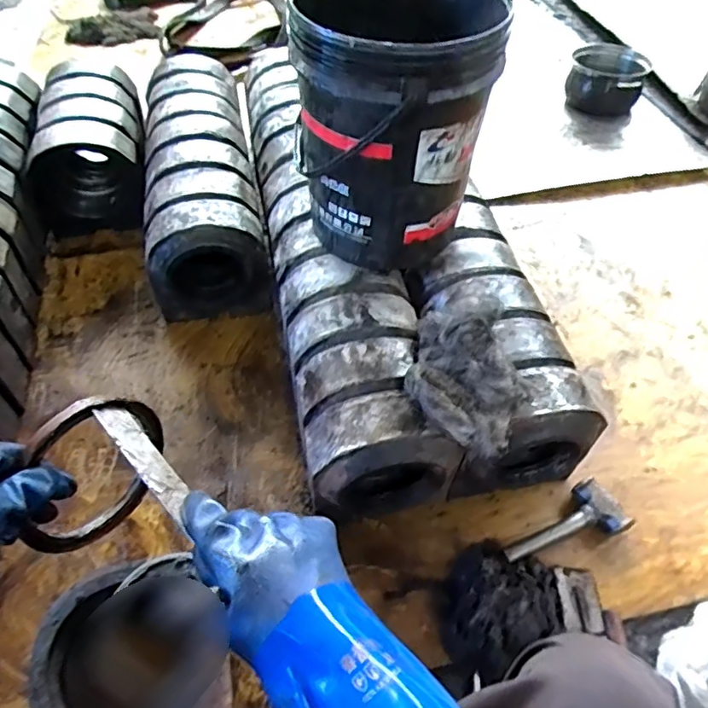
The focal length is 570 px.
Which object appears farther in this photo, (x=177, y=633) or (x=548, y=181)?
(x=548, y=181)

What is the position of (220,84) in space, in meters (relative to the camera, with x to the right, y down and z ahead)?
(-0.333, -0.671, 1.418)

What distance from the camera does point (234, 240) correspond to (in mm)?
1034

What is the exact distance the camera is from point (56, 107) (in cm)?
126.3

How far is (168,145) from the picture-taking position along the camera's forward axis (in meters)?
1.161

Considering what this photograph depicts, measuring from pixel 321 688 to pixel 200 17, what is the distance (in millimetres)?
2304

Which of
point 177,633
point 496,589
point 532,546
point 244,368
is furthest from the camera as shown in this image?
point 244,368

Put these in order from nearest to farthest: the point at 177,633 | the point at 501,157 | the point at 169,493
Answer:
1. the point at 169,493
2. the point at 177,633
3. the point at 501,157

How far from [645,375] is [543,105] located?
1056mm

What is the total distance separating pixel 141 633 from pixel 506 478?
584 mm

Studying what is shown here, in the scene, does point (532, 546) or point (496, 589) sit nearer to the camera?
point (496, 589)

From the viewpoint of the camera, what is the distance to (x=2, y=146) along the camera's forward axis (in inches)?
45.91

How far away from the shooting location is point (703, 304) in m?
1.331

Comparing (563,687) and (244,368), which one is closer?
(563,687)

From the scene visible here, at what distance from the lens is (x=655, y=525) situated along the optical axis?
0.970m

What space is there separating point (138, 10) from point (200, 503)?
7.478 ft

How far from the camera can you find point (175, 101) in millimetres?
1375

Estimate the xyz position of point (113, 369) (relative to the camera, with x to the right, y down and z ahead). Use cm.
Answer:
(-48.1, 3.2, 114.0)

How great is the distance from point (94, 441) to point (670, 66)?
2.431 metres

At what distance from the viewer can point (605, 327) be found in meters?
1.250

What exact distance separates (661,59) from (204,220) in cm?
214.6

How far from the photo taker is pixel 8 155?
3.932 ft

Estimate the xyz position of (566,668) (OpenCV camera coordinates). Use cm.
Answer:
(14.4, 21.3, 38.6)
